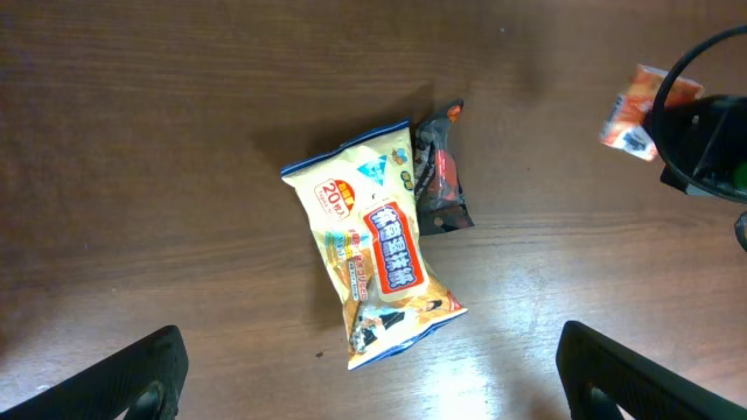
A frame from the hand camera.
how far is the packet @ <445, 217> off the gripper centerline, left or right in cm? 7.5 centimetres to the right.
Report fingertip-to-snack bag @ <351, 182> range. Use cm. 27.1 centimetres.
how far till the fingertips are even with the packet @ <445, 217>
Use cm. 29.2 centimetres.
